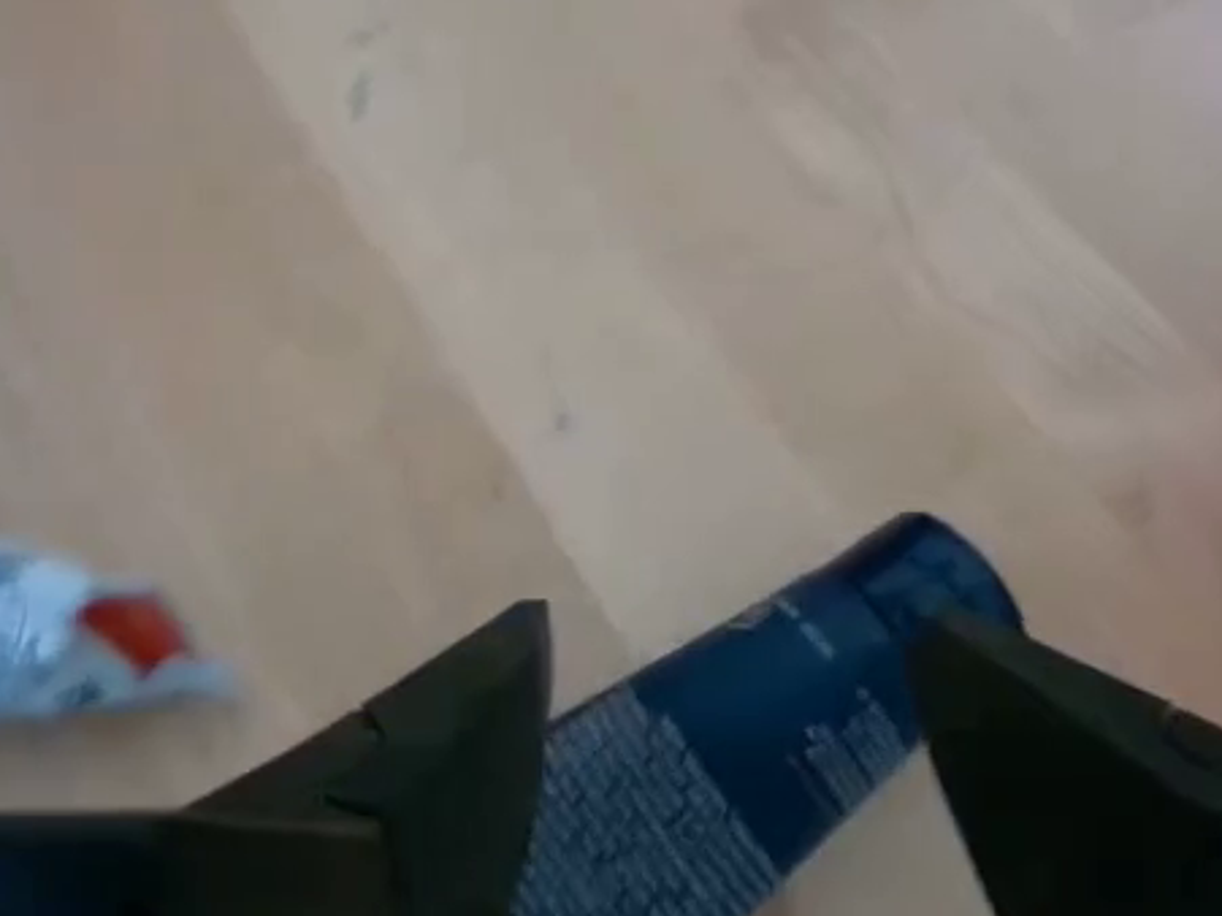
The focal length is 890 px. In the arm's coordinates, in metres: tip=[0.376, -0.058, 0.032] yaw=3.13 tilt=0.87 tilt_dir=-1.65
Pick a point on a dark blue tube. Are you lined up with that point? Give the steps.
Dark blue tube: at (762, 738)
Going straight down, the gripper lands at: (716, 671)
Offset right in the image: about 0.006 m
Offset up in the image: about -0.009 m
Image right, in the arm's axes = (cos(yaw), sin(yaw)) = (cos(3.13), sin(3.13)) = (-1.000, 0.012)
Image up, in the arm's axes = (-sin(yaw), cos(yaw)) = (-0.012, -1.000)
Move = offset right * image right + offset up * image up = 0.006 * (-1.000, 0.012) + (-0.009) * (-0.012, -1.000) = (-0.006, 0.009) m
New position = tip + move = (0.376, -0.058) + (-0.006, 0.009) = (0.370, -0.049) m
Length of the move = sqrt((-0.006)^2 + 0.009^2) = 0.011 m
Lined up (within 0.02 m)? 0.011 < 0.02, so yes
